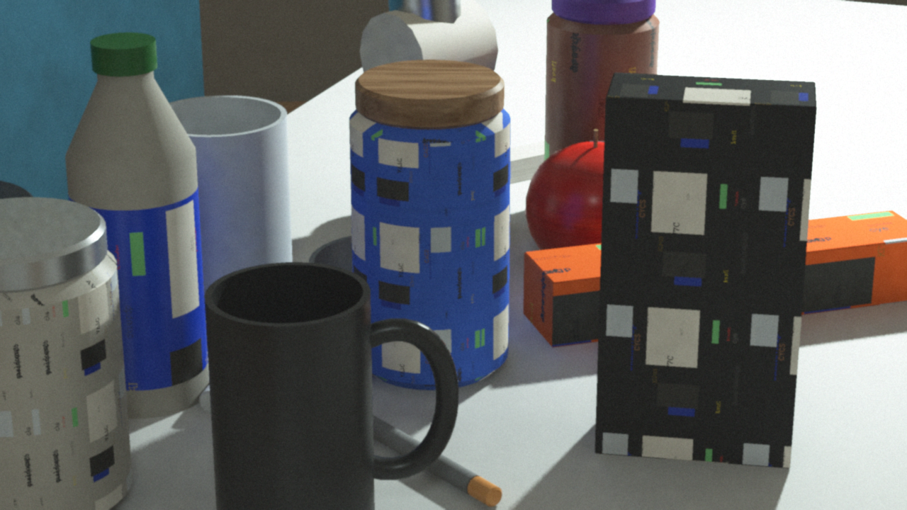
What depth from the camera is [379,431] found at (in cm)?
85.5

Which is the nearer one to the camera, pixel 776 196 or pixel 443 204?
pixel 776 196

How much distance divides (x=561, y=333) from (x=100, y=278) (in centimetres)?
28.5

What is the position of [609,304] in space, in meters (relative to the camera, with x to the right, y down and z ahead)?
(0.070, 0.022, 0.820)

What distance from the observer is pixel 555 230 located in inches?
40.35

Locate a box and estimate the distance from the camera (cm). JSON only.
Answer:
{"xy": [703, 266], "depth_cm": 80.6}

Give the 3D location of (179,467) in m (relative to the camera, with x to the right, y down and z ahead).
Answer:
(-0.126, 0.098, 0.838)

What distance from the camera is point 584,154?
1.031m

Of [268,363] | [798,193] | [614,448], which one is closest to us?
[268,363]

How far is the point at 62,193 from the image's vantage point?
5.651 feet

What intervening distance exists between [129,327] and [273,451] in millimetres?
158

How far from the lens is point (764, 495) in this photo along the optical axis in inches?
32.00

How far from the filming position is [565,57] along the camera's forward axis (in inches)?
42.70

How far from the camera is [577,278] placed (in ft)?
3.120

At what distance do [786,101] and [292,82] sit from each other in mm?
3357

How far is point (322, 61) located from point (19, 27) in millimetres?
2462

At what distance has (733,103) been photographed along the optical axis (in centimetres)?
77.8

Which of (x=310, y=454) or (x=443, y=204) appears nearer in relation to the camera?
(x=310, y=454)

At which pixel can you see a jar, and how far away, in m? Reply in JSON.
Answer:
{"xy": [433, 212], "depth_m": 0.871}
